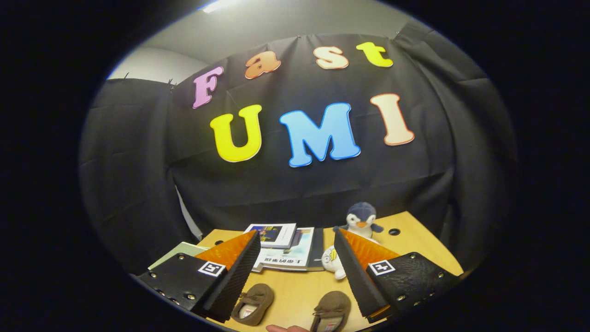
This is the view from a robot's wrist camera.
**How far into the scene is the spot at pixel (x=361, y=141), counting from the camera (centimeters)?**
Looks like 64.6 centimeters.

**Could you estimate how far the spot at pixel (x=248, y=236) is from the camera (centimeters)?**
I'd say 12.4 centimeters.

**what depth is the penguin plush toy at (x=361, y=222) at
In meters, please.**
0.429 meters or so.

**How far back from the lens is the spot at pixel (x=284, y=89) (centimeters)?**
Depth: 67.2 centimeters.

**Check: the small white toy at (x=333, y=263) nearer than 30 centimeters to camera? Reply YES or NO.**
NO.

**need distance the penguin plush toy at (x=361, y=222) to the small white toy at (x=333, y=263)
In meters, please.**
They're about 0.174 meters apart.

